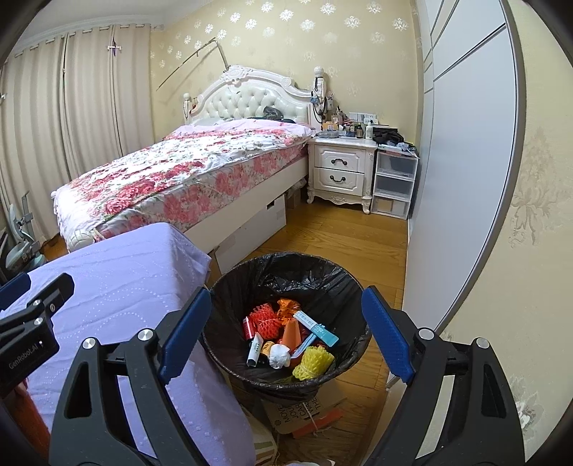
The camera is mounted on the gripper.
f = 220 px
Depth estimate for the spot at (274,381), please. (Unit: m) 0.3 metres
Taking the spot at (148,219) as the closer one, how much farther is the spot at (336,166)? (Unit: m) 1.0 metres
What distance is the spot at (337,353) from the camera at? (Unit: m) 0.3 metres
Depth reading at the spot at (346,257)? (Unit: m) 1.3 metres
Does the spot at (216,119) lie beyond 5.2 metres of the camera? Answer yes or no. No
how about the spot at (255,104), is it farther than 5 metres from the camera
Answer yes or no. No
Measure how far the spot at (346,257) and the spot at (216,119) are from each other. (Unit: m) 2.0 metres
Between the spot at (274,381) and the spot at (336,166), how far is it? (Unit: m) 1.6 metres
